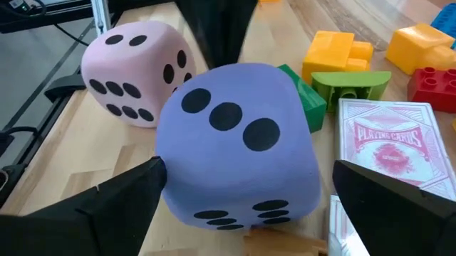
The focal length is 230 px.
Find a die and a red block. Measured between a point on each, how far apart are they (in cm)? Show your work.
Die: at (138, 63), depth ≈ 18.4 cm
Red block: at (431, 86), depth ≈ 18.9 cm
Offset in the image plane ≈ 23.9 cm
Depth offset = 18.9 - 18.4 = 0.5 cm
Total distance = √(offset in the image plane² + depth offset²) = √(23.9² + 0.5²) = 23.9 cm
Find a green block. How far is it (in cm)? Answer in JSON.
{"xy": [336, 84], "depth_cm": 19.5}
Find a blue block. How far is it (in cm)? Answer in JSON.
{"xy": [444, 23], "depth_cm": 25.8}
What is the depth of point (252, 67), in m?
0.129
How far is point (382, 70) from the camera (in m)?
0.242
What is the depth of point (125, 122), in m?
0.253
